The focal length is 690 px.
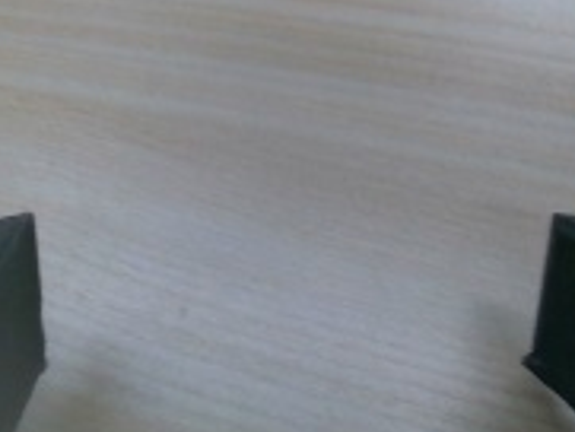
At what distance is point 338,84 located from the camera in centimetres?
14.1

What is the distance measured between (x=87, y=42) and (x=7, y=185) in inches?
1.45

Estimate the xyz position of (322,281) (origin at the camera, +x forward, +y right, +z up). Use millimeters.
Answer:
(123, 6, -12)

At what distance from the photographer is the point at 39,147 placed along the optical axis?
13.4 centimetres

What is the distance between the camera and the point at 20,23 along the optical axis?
147mm

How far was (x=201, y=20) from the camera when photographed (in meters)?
0.148

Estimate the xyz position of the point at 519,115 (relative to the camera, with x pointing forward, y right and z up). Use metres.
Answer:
(0.139, 0.045, 0.020)

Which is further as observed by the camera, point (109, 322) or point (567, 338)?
point (109, 322)

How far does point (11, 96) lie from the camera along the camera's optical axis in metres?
0.139

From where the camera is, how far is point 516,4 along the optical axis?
15.1 centimetres

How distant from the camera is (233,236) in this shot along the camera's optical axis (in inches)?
4.98

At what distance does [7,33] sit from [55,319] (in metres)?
0.067

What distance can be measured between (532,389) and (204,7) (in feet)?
0.326

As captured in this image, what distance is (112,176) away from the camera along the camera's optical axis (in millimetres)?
131

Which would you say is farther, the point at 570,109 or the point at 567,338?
the point at 570,109

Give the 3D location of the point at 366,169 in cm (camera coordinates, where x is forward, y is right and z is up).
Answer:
(13.3, 1.5, 0.9)

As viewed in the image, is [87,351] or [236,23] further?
[236,23]

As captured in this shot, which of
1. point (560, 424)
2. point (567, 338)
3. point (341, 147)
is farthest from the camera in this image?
point (341, 147)

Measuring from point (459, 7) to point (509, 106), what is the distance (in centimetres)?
2.6

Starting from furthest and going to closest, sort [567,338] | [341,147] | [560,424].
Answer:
1. [341,147]
2. [560,424]
3. [567,338]

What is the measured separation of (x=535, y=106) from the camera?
0.459 ft

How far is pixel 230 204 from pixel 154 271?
0.062 feet

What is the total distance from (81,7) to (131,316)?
2.86 inches
